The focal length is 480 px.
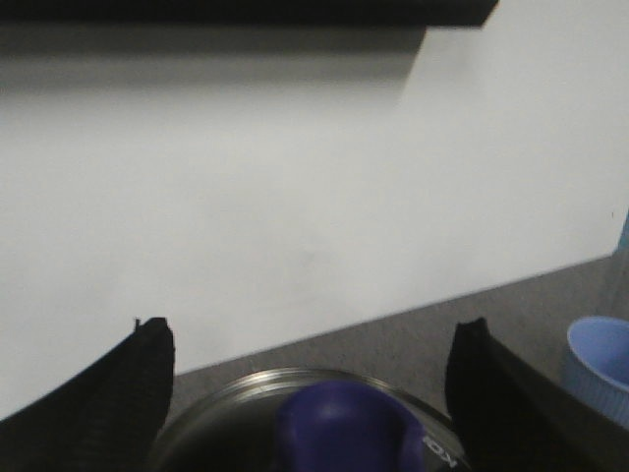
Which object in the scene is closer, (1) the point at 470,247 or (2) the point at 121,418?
(2) the point at 121,418

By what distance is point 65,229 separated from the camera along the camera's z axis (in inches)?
13.90

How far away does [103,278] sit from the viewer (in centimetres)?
38.1

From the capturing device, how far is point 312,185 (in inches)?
16.94

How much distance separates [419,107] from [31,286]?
1.152 ft

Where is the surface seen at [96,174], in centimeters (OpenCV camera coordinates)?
(-15.5, -3.0, 34.7)

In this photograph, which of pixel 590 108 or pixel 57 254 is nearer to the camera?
pixel 57 254

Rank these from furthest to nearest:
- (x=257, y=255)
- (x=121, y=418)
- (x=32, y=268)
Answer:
1. (x=257, y=255)
2. (x=32, y=268)
3. (x=121, y=418)

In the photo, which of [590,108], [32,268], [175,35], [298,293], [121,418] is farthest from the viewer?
[590,108]

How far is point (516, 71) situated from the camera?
47.5 centimetres

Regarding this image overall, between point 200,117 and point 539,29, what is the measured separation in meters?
0.33

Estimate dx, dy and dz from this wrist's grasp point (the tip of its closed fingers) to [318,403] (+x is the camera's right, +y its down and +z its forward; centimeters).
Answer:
(0.2, 3.8, 6.8)

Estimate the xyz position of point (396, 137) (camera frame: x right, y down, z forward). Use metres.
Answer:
(0.076, -0.074, 0.450)

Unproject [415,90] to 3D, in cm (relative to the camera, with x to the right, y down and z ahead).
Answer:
(9.0, -11.3, 43.8)

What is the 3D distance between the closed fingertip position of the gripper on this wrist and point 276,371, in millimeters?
157

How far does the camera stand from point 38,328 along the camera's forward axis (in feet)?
1.23

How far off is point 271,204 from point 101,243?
13.7cm

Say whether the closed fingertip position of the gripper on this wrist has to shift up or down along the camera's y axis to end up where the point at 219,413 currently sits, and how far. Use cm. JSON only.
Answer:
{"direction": "down", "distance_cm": 6.4}

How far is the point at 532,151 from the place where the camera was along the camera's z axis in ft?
1.74

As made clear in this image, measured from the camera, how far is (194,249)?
0.40m

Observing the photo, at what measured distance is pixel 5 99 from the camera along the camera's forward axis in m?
0.30

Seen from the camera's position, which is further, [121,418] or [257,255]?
[257,255]

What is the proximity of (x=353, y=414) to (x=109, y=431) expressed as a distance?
12.3cm

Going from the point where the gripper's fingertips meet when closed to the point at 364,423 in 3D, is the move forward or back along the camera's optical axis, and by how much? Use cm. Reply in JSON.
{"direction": "forward", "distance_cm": 6.7}

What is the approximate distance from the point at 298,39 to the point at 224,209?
0.483 ft

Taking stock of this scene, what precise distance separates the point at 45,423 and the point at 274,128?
0.34 meters

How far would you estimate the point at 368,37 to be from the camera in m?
0.40
